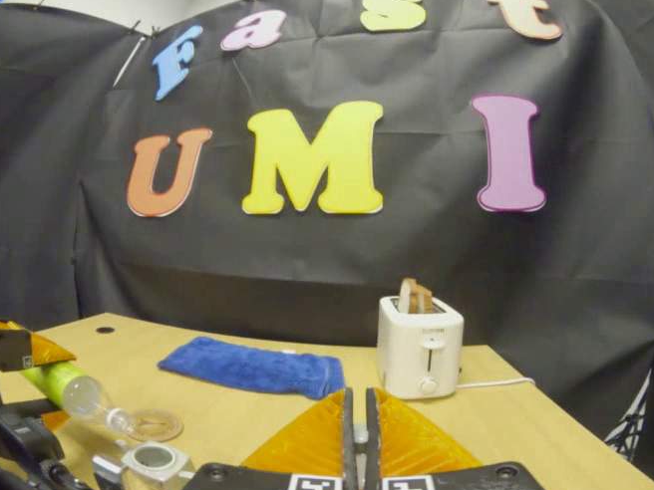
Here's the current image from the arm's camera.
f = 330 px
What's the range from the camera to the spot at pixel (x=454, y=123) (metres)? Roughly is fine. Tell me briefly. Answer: It's roughly 0.59 m from the lens.
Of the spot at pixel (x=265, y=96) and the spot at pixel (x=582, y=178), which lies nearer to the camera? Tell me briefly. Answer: Going with the spot at pixel (x=582, y=178).
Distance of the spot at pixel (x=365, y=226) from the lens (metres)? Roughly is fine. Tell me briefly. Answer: Its depth is about 0.67 m.
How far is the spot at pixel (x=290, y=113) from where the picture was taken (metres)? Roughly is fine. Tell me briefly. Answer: Estimated at 0.74 m.
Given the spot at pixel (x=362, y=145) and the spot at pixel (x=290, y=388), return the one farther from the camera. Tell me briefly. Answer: It's the spot at pixel (x=362, y=145).
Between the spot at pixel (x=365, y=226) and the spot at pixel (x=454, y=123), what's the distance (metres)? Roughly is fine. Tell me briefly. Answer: I get 0.31 m.
